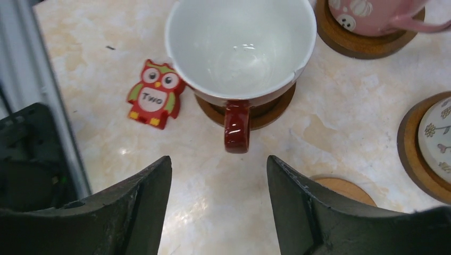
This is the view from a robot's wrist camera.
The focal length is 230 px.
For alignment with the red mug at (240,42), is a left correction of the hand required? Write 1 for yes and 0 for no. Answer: 0
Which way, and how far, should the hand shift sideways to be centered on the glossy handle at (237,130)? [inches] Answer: Right 0.5 inches
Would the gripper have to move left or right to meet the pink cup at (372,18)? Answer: Right
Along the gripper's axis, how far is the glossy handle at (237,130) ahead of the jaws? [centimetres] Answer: ~2.1 centimetres
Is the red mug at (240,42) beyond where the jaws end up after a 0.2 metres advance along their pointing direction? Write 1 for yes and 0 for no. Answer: 0
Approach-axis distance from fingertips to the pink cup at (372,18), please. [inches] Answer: ~5.2 inches
